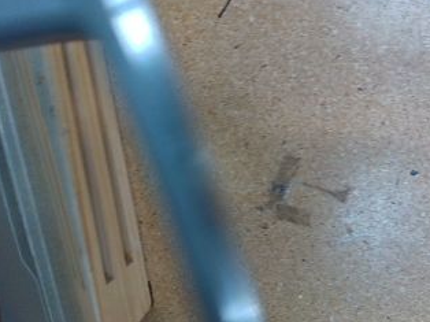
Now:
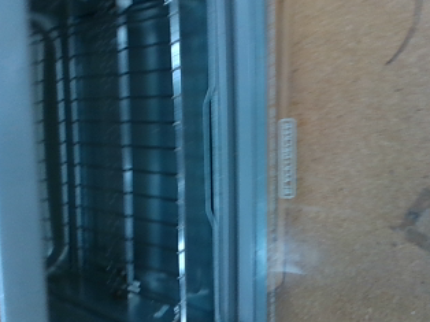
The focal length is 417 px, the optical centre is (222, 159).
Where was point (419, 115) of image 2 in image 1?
[265, 73]
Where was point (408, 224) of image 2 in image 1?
[276, 199]
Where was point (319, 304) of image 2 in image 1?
[199, 316]
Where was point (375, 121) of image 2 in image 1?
[218, 88]
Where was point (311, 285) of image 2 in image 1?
[185, 297]
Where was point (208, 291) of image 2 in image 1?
out of view
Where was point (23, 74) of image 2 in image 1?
out of view
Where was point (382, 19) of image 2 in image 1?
out of view
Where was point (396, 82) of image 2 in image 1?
[232, 38]
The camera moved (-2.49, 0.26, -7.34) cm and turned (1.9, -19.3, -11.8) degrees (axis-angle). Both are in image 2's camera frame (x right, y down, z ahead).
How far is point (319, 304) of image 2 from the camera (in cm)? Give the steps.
Match in image 1: (199, 316)
Lens distortion: small
Corrected for the turn = (199, 316) rotated by (-1.9, 19.3, 11.8) degrees = (307, 343)
Shift in y = 343 - 304 = 39 px
Pixels from centre = 343 - 159 = 184 px
Depth = (focal length * move down - pixels from centre * move ahead) / shift = (417 * 0.26 - 184 * (-7.34)) / 39 = (108.42 - (-1350.56)) / 39 = 1458.98 / 39 = 37.4 cm
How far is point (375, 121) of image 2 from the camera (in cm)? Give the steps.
Match in image 1: (218, 88)
Lens distortion: small
Corrected for the turn = (218, 88) rotated by (-1.9, 19.3, 11.8) degrees = (377, 114)
Shift in y = 114 - 121 = -7 px, too small to triangulate
Depth by eye ~ 33.4 cm
